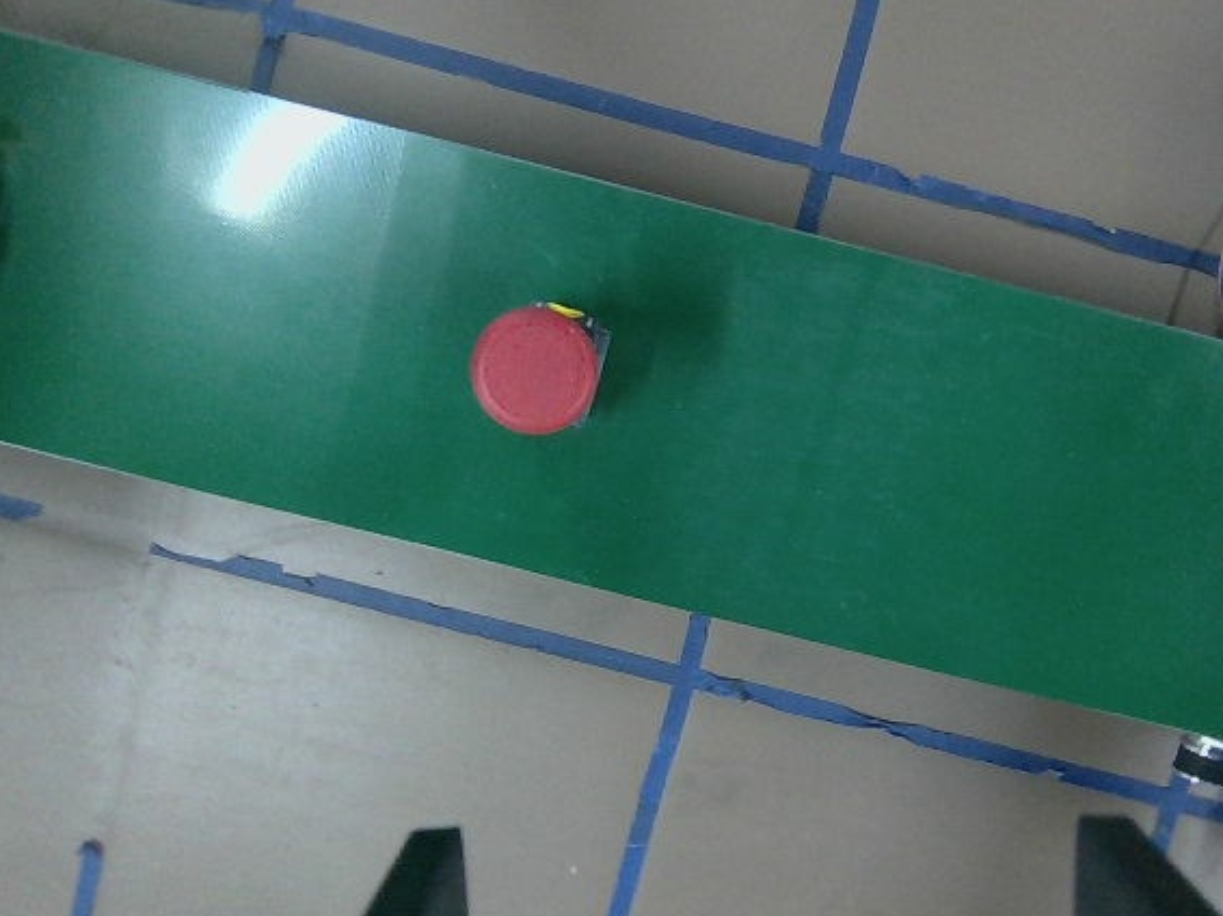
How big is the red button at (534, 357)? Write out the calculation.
Actual size ~ 3.9 cm
Opposite edges: (534, 305), (534, 433)
Size in the image = 433 - 305 = 128 px
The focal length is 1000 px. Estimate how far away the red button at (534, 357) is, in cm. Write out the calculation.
Distance from the camera = focal length * actual size / size in the image = 1000 * 3.9 / 128 = 30.5 cm
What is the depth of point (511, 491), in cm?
37.8
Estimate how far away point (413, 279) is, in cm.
37.0
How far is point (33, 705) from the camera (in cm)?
46.3
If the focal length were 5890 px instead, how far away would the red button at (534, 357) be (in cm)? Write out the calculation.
Distance from the camera = focal length * actual size / size in the image = 5890 * 3.9 / 128 = 179.5 cm
